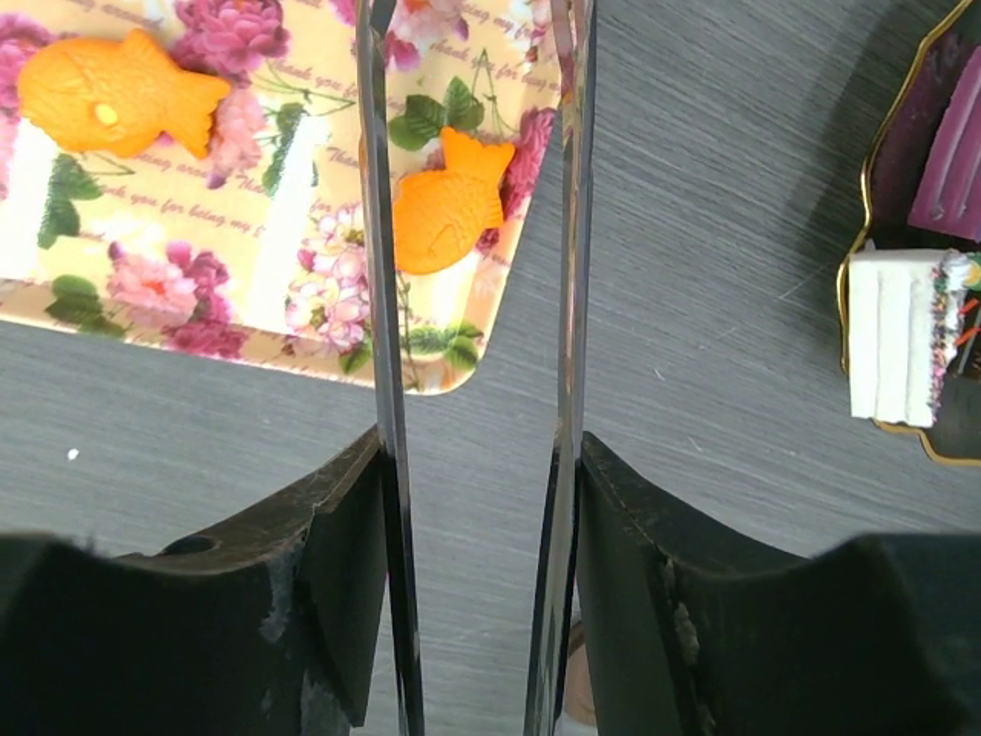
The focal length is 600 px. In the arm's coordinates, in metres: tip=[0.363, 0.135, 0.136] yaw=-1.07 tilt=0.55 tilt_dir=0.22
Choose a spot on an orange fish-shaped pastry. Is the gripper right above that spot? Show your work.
Orange fish-shaped pastry: at (100, 95)
Where the gripper would land: (441, 317)
Offset right in the image ≈ -0.110 m
Offset up in the image ≈ 0.084 m
Image right, in the arm's axes = (cos(yaw), sin(yaw)) = (cos(-1.07), sin(-1.07)) = (0.480, -0.877)
Image up, in the arm's axes = (-sin(yaw), cos(yaw)) = (0.877, 0.480)
Move = offset right × image right + offset up × image up = -0.110 × (0.480, -0.877) + 0.084 × (0.877, 0.480) = (0.021, 0.137) m
Goal = tip + move = (0.363, 0.135) + (0.021, 0.137) = (0.384, 0.272) m
Length of the move = √(0.021² + 0.137²) = 0.139 m
Lined up (within 0.02 m)? 0.139 ≥ 0.02, so no
